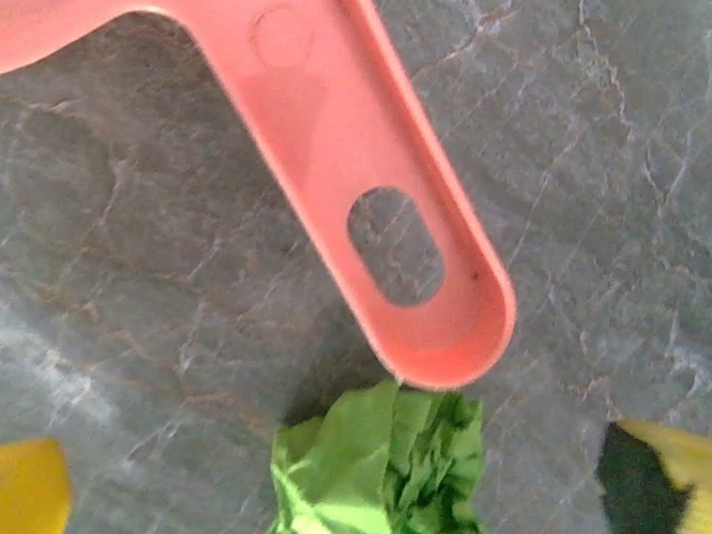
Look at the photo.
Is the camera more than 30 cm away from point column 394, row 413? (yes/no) no
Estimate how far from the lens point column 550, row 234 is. around 15.3 cm
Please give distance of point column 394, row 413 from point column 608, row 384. around 7.9 cm
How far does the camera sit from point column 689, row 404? around 19.1 cm
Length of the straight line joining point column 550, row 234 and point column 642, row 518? around 8.3 cm
